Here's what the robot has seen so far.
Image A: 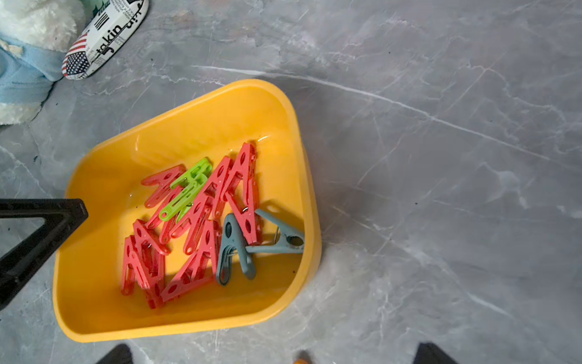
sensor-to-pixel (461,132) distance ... 225 millimetres
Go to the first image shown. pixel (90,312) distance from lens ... 239 millimetres
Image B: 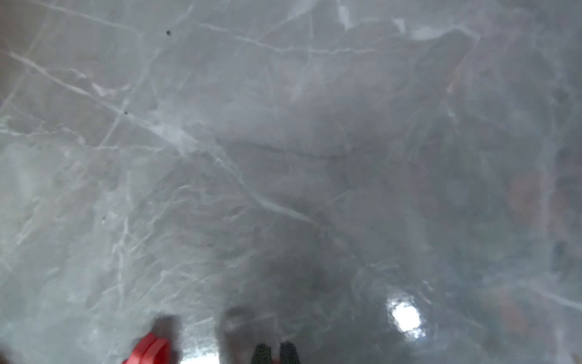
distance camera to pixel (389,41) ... 103 millimetres
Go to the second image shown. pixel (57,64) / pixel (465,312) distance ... 169 millimetres
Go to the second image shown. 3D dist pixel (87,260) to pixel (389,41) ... 131 millimetres
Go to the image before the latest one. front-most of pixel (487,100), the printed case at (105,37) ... pixel (487,100)
